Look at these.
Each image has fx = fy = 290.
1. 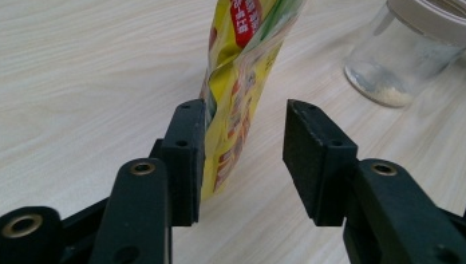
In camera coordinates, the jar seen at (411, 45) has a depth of 245 mm.
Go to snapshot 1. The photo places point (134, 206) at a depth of 60 mm.
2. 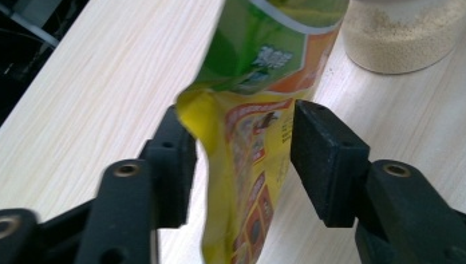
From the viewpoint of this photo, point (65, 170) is 345 mm away.
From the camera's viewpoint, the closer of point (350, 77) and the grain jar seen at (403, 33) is the grain jar seen at (403, 33).
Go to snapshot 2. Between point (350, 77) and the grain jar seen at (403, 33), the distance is 56 mm.
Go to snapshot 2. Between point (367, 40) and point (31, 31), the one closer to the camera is point (367, 40).
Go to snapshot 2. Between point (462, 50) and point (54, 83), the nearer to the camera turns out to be point (462, 50).
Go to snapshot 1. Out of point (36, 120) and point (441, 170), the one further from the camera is point (441, 170).
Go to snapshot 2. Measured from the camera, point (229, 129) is 81 mm away.
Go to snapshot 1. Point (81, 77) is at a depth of 213 mm.
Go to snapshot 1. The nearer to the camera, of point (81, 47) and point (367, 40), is point (81, 47).
